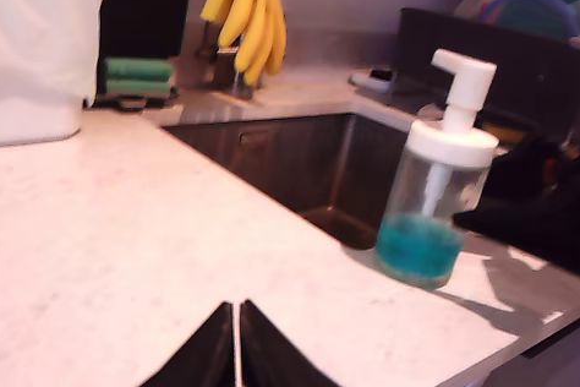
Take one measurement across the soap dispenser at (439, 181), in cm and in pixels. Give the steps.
Actual size ~ 16.8 cm
Edge pixels: (407, 282), (478, 60)
Size in the image = sqrt((478 - 407)**2 + (282 - 60)**2) = 233 px
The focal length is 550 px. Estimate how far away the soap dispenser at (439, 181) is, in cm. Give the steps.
Depth = focal length * actual size / size in the image = 550 * 16.8 / 233 = 39.7 cm
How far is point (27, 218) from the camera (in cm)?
44.0
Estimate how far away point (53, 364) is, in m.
0.299
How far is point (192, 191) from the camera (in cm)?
53.4
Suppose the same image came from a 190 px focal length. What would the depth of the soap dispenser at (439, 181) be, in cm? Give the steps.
Depth = focal length * actual size / size in the image = 190 * 16.8 / 233 = 13.7 cm
